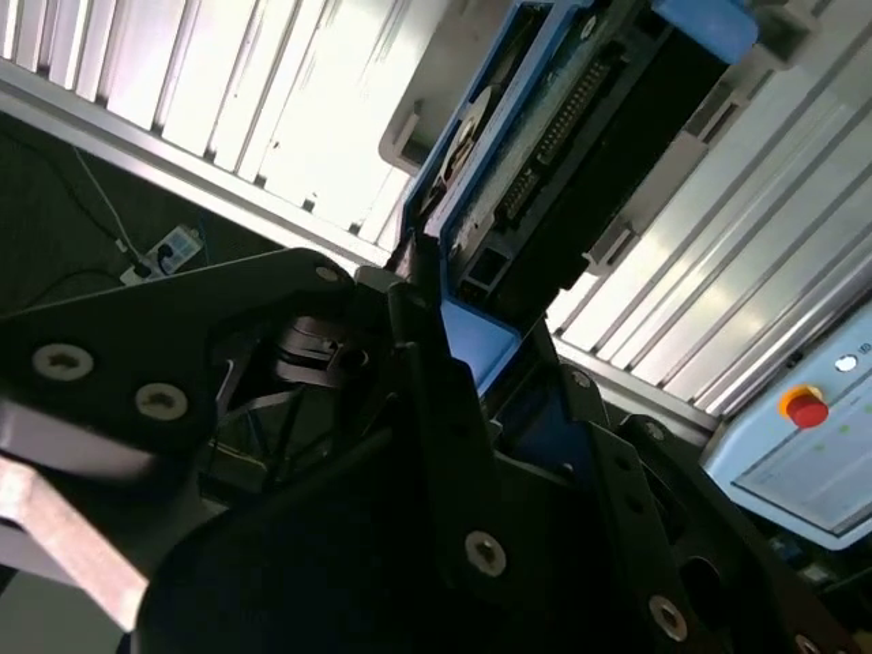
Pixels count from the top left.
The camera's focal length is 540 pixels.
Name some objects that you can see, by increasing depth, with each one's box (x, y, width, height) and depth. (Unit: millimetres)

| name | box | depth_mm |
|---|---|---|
| blue control panel | [403, 0, 355, 392] | 87 |
| blue control panel | [704, 305, 168, 244] | 529 |
| white power strip | [120, 225, 83, 61] | 1293 |

